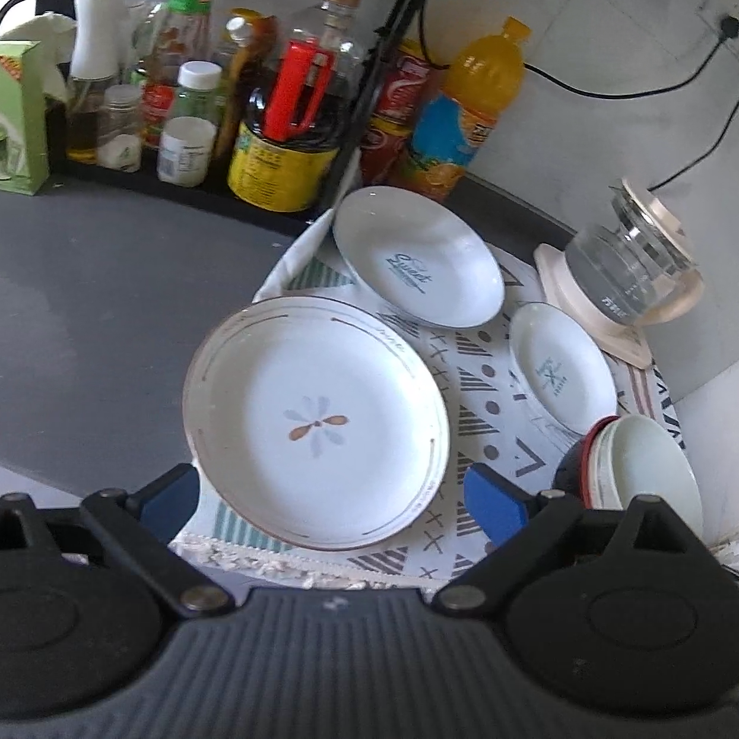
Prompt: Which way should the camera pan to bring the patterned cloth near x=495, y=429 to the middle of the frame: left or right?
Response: right

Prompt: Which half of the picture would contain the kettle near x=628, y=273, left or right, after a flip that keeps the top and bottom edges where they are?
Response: left

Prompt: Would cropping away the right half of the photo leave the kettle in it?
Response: no

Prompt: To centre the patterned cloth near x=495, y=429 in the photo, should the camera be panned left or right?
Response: right

